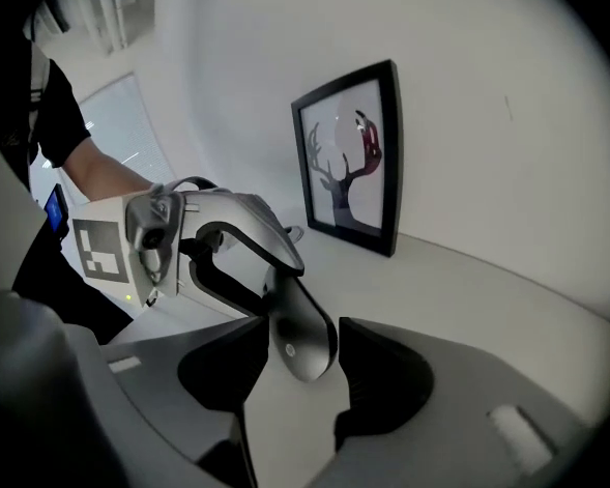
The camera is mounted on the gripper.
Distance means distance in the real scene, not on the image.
measured distance the spot at (395, 169) to the spot at (204, 220): 0.176 metres
the spot at (297, 111) z distance from camera: 0.188 metres
viewer distance to the spot at (361, 138): 0.144 metres
the spot at (293, 181) compared to the spot at (395, 169), nearer: the spot at (395, 169)
closest to lens, the spot at (204, 220) or the spot at (278, 142): the spot at (204, 220)
